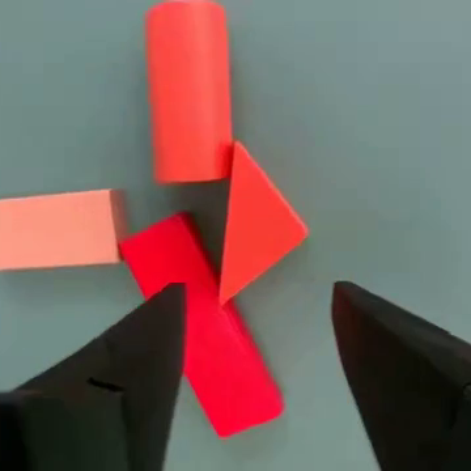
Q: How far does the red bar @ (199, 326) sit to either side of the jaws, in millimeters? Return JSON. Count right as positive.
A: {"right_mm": -23}
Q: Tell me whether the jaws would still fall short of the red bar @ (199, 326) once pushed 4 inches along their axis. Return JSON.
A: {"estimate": false}
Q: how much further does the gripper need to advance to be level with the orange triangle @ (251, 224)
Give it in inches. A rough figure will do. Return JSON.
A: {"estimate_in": 2}
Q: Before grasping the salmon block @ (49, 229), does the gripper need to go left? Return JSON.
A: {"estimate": true}
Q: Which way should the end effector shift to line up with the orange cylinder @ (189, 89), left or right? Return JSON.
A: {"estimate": "left"}
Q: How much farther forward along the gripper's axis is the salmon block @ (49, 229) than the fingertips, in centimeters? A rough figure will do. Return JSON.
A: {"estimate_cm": 7}
